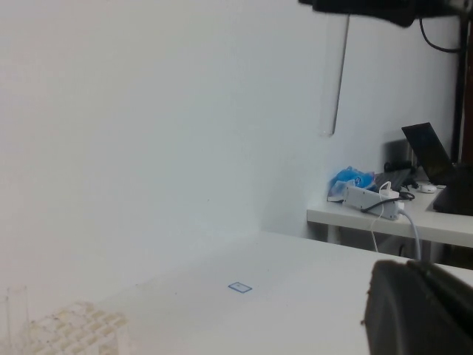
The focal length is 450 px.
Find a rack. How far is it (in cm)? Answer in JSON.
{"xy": [75, 325], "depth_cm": 37.7}
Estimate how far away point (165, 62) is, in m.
0.55
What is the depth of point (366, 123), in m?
0.93
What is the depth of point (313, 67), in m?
0.77
